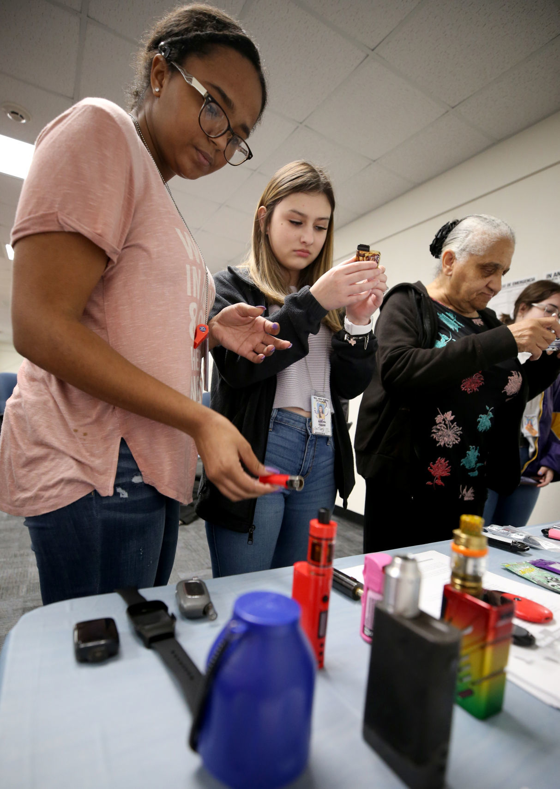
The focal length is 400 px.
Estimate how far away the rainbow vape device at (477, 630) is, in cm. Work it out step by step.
Edges: (481, 518), (462, 708)
Physical size across the view ~ 20.2 cm
Size in pixels = sqrt((481 - 462)**2 + (708 - 518)**2) = 191 px
Distance from the camera = focal length * physical size / size in pixels = 400 * 20.2 / 191 = 42.3 cm
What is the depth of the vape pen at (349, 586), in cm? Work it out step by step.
Edges: (332, 577), (362, 593)
Physical size across the view ~ 5.8 cm
Size in pixels = sqrt((362 - 332)**2 + (593 - 577)**2) = 34 px
Distance from the camera = focal length * physical size / size in pixels = 400 * 5.8 / 34 = 68.2 cm
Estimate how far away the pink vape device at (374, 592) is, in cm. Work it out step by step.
Edges: (383, 553), (362, 638)
Physical size across the view ~ 11.8 cm
Size in pixels = sqrt((383 - 362)**2 + (638 - 553)**2) = 88 px
Distance from the camera = focal length * physical size / size in pixels = 400 * 11.8 / 88 = 53.6 cm
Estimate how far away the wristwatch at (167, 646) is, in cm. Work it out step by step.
Edges: (117, 589), (197, 704)
Physical size across the view ~ 17.3 cm
Size in pixels = sqrt((197 - 117)**2 + (704 - 589)**2) = 140 px
Distance from the camera = focal length * physical size / size in pixels = 400 * 17.3 / 140 = 49.4 cm
